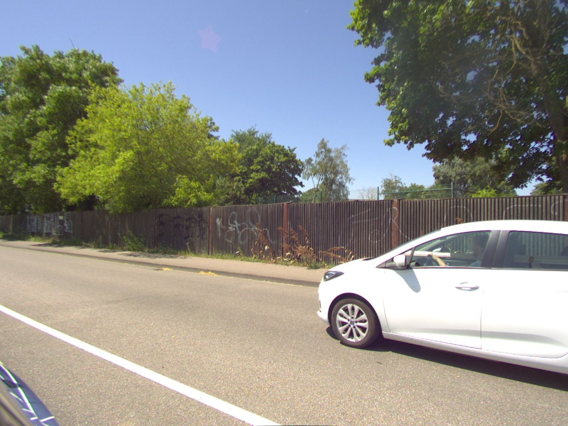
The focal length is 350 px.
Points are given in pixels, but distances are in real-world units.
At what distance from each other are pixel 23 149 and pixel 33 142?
2.46 feet

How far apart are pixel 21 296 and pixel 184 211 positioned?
8.80 metres

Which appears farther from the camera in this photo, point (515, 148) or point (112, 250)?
point (112, 250)

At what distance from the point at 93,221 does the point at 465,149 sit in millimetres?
20790

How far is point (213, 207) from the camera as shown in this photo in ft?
58.2

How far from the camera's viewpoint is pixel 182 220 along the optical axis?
16.2m

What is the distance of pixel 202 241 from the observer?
50.2 ft

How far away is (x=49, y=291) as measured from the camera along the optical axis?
7969mm

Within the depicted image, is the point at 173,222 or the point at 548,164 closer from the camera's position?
the point at 173,222

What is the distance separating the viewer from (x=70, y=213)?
2792cm

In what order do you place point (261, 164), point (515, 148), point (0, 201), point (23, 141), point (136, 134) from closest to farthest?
1. point (515, 148)
2. point (136, 134)
3. point (23, 141)
4. point (0, 201)
5. point (261, 164)

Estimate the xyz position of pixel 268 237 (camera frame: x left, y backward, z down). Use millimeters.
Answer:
(540, -12886, 850)

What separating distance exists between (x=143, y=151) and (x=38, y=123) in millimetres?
8834

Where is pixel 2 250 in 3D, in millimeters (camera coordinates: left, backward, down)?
(16409, -21456, 2109)

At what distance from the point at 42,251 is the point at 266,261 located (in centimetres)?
1387

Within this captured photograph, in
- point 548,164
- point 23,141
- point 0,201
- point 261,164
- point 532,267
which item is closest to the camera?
point 532,267

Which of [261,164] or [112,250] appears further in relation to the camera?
[261,164]

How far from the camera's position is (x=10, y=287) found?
8.69 m

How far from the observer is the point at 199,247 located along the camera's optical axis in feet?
50.4

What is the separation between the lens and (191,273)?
11448 millimetres

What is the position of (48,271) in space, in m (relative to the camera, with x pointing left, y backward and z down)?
(7.60, -11.83, 1.83)

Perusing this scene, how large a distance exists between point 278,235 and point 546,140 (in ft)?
43.7

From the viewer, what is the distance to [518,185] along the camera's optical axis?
1960cm
